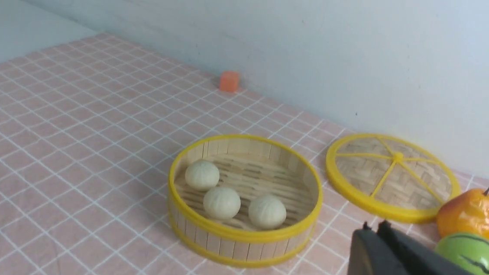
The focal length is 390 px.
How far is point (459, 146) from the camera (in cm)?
70.6
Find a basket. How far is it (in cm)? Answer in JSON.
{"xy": [262, 168], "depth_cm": 64.4}
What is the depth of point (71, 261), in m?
0.511
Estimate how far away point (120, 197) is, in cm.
61.0
